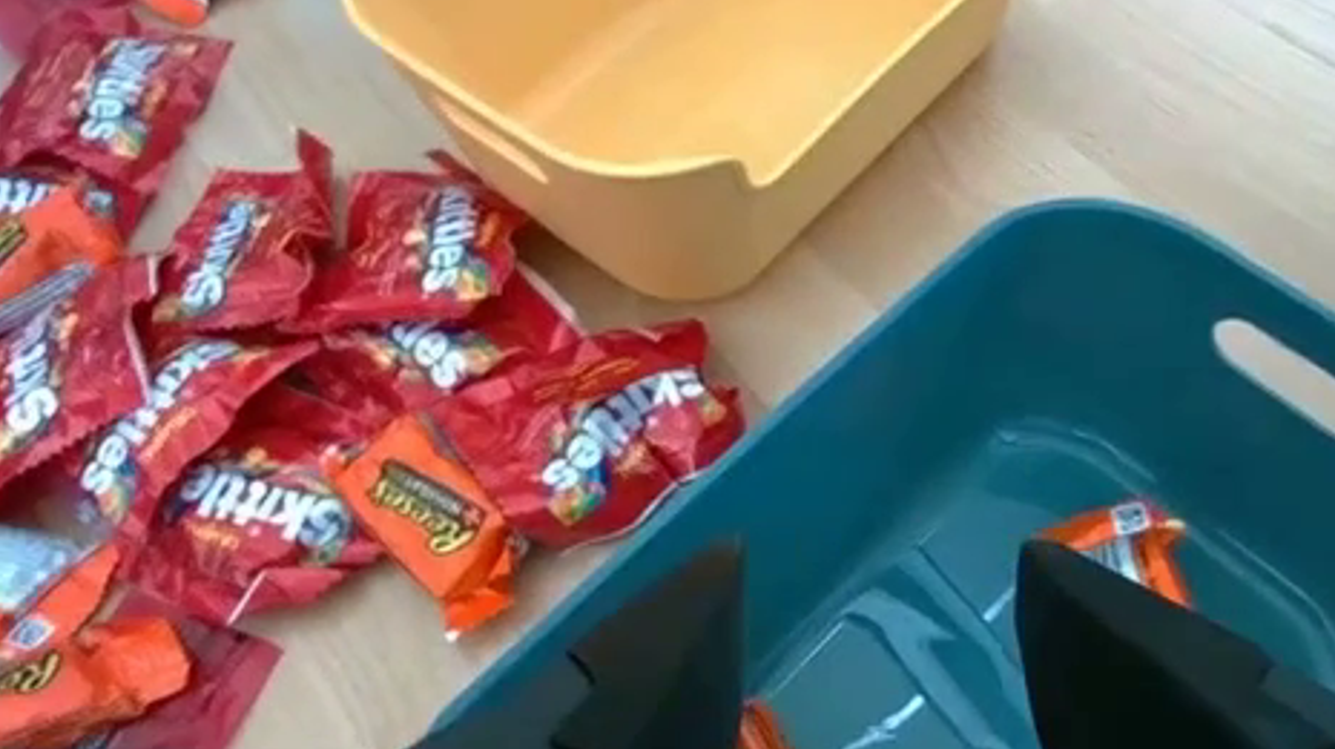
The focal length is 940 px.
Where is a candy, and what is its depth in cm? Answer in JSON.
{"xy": [414, 497], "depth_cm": 25.1}
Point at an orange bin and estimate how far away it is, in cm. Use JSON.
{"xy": [670, 44], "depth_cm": 35.1}
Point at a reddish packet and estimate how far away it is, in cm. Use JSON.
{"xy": [256, 228], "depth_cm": 30.6}
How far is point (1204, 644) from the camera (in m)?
0.08
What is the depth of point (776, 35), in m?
0.35
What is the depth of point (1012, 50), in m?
0.34
